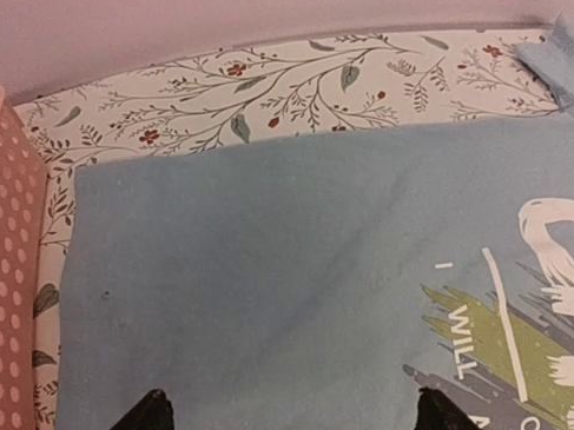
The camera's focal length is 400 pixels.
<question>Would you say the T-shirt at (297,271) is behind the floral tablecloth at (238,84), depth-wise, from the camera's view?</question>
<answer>no</answer>
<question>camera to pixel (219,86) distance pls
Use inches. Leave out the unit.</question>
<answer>12.3</answer>
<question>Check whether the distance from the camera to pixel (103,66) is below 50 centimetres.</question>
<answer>yes</answer>
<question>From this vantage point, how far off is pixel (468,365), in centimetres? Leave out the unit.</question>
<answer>19.5</answer>
